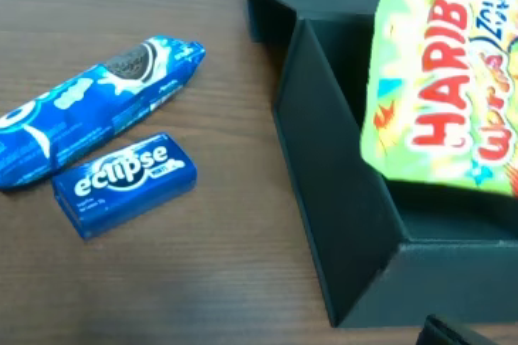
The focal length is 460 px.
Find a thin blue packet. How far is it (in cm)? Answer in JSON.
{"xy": [16, 152], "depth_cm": 25.0}
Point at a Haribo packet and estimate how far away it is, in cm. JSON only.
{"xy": [498, 118], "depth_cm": 21.6}
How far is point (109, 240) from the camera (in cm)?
26.2
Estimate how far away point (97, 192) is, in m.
0.26
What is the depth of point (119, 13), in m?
0.43
